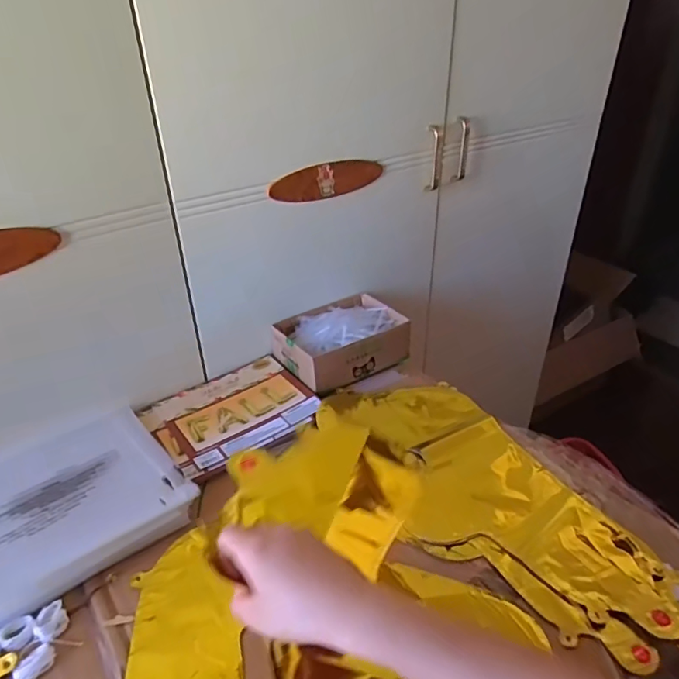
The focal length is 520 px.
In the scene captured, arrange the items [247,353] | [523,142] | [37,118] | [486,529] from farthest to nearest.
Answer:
[523,142], [247,353], [37,118], [486,529]

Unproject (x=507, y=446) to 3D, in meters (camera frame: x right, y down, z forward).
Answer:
(0.216, 0.138, 0.666)

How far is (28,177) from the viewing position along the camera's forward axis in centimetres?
64.4

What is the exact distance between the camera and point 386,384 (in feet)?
2.601

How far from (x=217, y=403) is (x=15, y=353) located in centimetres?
25.5

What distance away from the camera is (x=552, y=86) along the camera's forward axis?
1.124 meters

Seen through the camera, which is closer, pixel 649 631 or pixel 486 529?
pixel 649 631

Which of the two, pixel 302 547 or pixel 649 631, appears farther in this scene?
pixel 649 631

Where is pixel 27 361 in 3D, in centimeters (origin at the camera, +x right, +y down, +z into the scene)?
(-37.4, 2.6, 61.9)

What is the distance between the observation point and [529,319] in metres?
1.446

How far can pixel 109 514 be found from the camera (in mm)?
565

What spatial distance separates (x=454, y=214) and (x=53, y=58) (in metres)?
1.021

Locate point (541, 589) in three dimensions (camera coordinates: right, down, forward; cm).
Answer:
(19.8, 24.5, 50.7)

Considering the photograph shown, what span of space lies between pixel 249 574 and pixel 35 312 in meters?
0.448

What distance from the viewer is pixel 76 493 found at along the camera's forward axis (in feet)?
1.921

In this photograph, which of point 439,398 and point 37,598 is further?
point 439,398

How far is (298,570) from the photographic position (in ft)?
1.106

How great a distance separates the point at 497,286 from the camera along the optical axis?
144.8 cm

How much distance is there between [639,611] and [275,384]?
508mm

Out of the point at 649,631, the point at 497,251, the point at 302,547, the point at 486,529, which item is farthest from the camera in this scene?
the point at 497,251

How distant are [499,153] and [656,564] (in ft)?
3.328

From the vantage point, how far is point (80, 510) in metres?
0.568

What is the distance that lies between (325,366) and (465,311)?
0.867 m
